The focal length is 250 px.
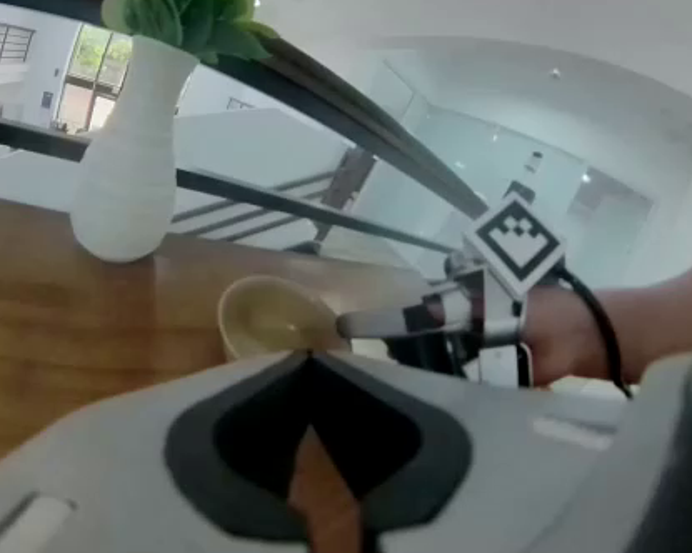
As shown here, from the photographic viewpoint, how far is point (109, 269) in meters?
0.172

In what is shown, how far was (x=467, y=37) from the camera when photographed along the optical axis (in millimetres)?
1288

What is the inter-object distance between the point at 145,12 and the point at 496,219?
30.3 cm

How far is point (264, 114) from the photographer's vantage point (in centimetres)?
150.9

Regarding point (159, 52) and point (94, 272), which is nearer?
point (159, 52)

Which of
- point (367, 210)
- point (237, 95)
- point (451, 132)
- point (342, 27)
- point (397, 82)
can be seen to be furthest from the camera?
point (237, 95)

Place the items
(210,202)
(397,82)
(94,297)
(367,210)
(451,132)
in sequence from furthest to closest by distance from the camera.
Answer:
1. (367,210)
2. (451,132)
3. (397,82)
4. (210,202)
5. (94,297)

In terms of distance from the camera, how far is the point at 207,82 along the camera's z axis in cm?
461.5

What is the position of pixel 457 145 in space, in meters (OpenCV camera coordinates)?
(1.739, -1.867, 3.356)

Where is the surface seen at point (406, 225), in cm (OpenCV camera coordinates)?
(96.9, -78.8, 396.9)

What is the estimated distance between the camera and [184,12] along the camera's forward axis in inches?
3.40

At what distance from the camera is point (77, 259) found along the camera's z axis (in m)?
0.152

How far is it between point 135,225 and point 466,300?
281 mm

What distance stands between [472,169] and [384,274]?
353.0 cm

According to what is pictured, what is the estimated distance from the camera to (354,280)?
1.466 feet

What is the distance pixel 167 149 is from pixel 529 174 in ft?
5.550

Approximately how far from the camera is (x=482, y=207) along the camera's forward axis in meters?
0.967

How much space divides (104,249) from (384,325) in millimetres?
249

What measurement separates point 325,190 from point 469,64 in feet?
10.882

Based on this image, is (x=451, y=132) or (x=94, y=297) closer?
(x=94, y=297)

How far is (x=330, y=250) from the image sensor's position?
2711mm

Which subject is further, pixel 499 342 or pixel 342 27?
pixel 342 27

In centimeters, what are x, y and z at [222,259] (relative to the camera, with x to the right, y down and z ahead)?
(-15.2, -1.8, 28.7)
